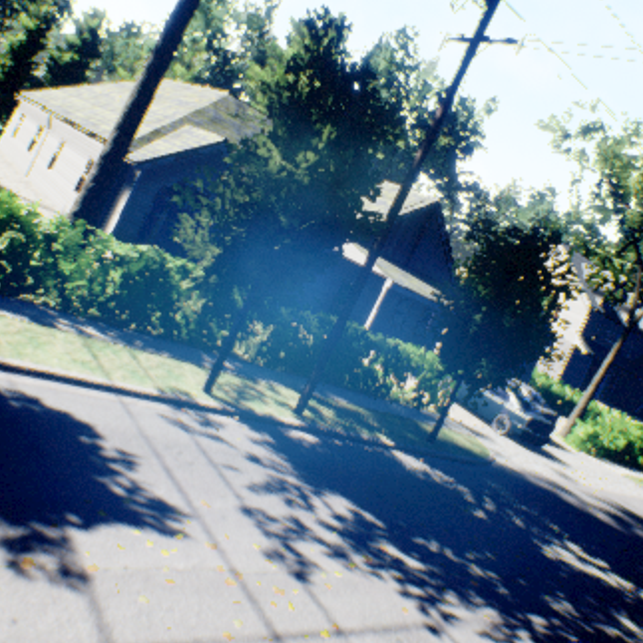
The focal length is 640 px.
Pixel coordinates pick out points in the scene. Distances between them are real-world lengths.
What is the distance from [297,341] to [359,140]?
8.03m

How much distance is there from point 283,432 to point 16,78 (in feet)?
189

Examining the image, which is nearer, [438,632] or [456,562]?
[438,632]

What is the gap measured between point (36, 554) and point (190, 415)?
517cm

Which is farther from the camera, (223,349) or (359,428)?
(359,428)

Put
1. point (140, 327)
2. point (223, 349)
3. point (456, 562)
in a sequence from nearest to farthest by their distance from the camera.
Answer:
1. point (456, 562)
2. point (223, 349)
3. point (140, 327)

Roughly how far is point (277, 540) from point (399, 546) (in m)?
2.45

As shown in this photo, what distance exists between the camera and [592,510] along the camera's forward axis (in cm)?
1883

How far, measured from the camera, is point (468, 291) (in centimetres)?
1655

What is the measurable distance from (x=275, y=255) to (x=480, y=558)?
627 cm

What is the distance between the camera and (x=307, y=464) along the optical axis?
38.9 ft

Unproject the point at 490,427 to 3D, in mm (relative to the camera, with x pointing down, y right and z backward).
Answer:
(3765, 6338, -24372)

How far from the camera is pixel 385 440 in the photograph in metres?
15.3

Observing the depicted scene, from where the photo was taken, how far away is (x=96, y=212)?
16.0m

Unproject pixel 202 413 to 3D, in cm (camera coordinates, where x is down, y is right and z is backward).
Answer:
(155, -213, -1189)

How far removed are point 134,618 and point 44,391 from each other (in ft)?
15.0

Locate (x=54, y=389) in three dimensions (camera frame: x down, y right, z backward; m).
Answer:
(0.94, -3.99, -9.97)

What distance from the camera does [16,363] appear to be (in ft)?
32.4

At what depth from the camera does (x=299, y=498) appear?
10317 millimetres

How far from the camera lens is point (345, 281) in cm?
3029

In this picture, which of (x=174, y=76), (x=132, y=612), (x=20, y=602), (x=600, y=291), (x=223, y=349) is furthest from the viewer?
(x=174, y=76)

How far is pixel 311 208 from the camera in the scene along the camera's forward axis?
11.6 m
